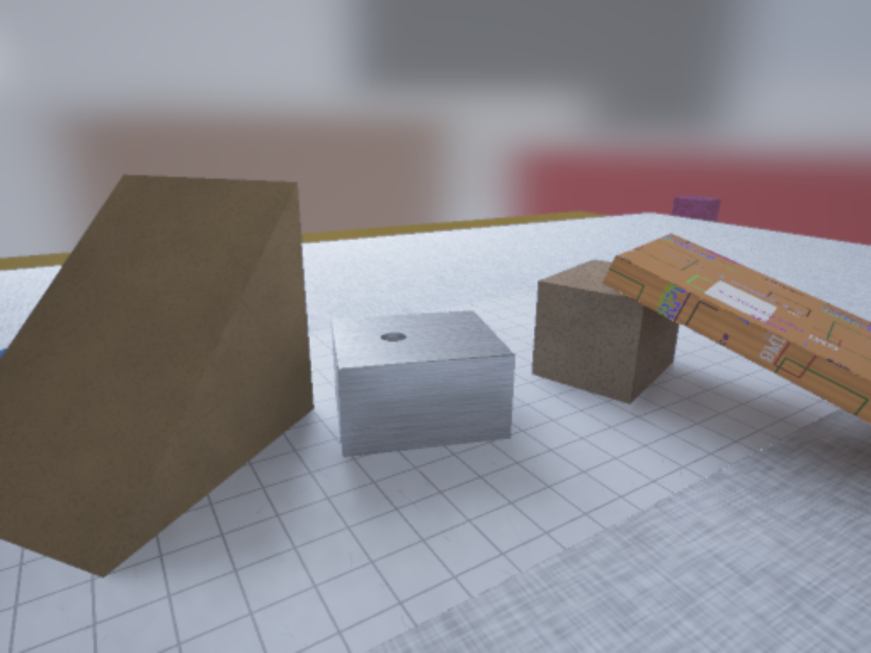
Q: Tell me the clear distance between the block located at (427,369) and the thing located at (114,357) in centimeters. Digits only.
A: 1
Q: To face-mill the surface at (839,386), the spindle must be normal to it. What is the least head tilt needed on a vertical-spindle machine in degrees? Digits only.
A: 90
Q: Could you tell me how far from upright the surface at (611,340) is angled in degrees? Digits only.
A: 0
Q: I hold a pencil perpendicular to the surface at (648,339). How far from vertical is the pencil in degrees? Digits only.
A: 90
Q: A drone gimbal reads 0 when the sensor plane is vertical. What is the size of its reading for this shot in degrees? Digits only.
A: 19
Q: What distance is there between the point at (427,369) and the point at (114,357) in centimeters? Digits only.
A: 13
